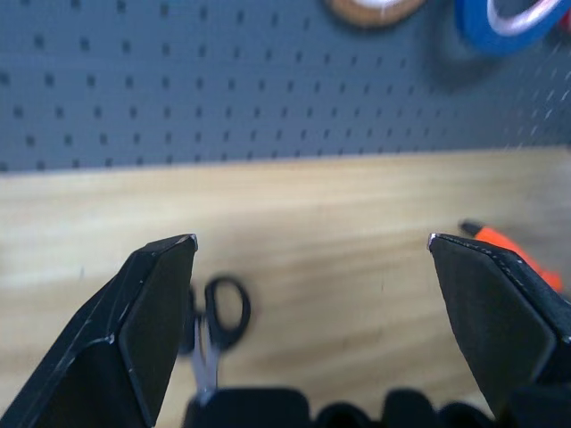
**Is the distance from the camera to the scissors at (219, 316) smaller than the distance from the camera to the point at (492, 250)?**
nope

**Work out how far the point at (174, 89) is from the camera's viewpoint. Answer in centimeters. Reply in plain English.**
Along the camera's viewing axis, the point at (174, 89) is 30 centimeters out.

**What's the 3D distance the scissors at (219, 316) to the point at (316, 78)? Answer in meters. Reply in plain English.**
Taking depth into account, the scissors at (219, 316) and the point at (316, 78) are 0.23 meters apart.

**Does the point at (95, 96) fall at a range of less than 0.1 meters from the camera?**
nope

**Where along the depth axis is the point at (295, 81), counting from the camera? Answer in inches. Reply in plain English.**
Seen from the camera, the point at (295, 81) lies at a depth of 13 inches.

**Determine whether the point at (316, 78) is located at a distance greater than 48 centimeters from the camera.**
nope

